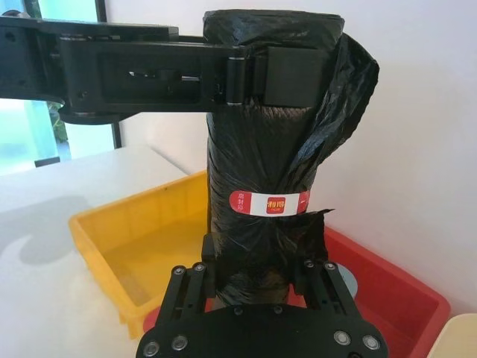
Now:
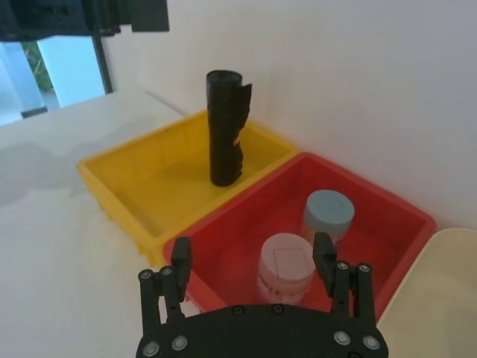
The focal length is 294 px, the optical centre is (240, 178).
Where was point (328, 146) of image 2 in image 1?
[330, 213]
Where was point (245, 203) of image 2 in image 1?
hidden
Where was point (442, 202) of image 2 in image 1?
[456, 282]
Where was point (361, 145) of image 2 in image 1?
[365, 214]
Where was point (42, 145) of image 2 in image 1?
[41, 195]
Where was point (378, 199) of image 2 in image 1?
[384, 274]
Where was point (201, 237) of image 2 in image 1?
hidden
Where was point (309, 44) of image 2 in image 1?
hidden
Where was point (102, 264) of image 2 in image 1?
[78, 332]
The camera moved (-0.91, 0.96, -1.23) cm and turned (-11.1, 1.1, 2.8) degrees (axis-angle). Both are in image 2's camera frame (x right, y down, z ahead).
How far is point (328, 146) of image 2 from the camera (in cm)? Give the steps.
In image 1: (330, 213)
Lens distortion: small
With the camera's turn undone = (330, 213) rotated by (11.1, -1.1, -2.8) degrees = (324, 152)
Shift in y = 152 - 146 = 6 px, too small to triangulate
Depth ≈ 42.7 cm
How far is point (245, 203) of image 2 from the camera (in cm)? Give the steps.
In image 1: hidden, so can't triangulate
Depth ≈ 35.9 cm
